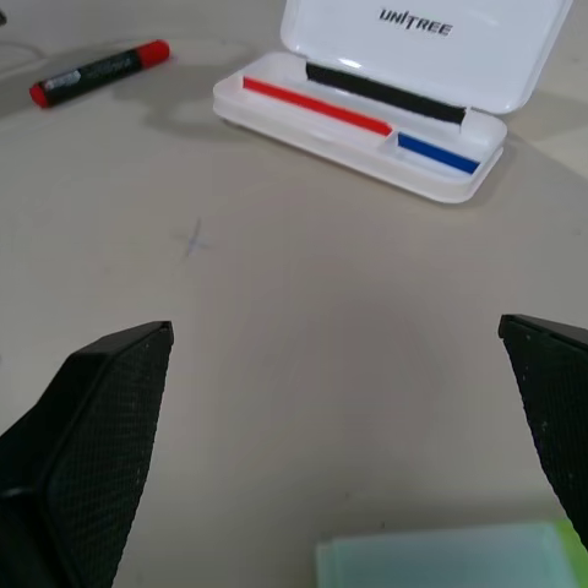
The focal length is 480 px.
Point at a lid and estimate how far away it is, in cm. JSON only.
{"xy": [473, 54], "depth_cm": 33.4}
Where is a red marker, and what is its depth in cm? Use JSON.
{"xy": [65, 86], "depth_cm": 37.4}
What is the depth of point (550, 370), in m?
0.084
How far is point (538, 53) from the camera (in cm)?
31.4
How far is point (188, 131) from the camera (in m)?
0.355
